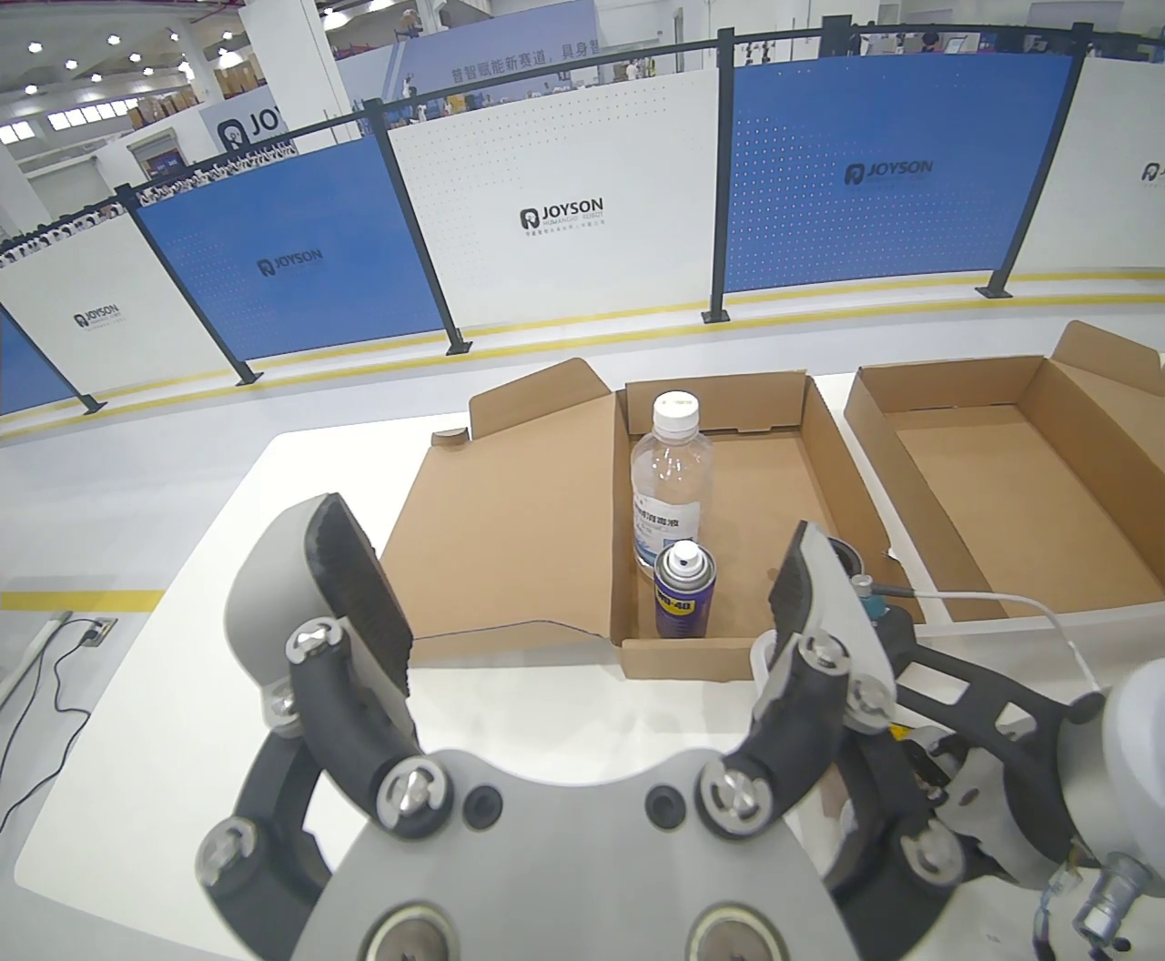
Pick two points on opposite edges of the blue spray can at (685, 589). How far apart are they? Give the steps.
Physical size ≈ 4.1 cm
Edge pixels: (654, 589), (714, 589)
Size in pixels = 714 - 654 = 60 px
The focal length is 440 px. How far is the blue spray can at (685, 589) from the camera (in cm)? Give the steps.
Distance = focal length · physical size / size in pixels = 440 · 4.1 / 60 = 30.1 cm
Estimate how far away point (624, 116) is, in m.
1.783
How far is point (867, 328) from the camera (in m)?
2.034
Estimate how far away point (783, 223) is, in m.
2.042
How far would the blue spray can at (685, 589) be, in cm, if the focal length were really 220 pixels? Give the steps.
Distance = focal length · physical size / size in pixels = 220 · 4.1 / 60 = 15.0 cm
